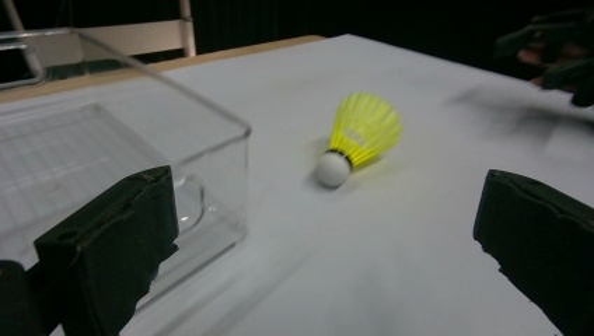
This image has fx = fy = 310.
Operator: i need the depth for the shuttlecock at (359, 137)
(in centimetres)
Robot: around 25.2 centimetres
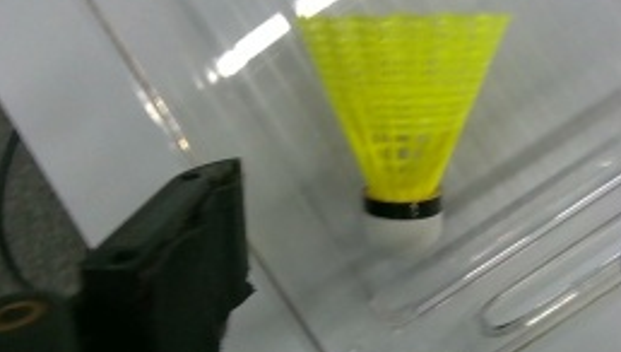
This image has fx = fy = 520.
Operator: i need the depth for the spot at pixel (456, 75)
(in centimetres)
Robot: around 14.6 centimetres
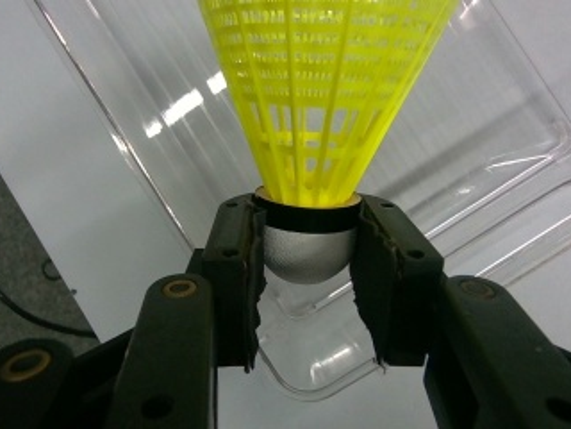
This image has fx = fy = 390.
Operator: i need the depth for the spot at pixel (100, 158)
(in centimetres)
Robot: around 17.5 centimetres
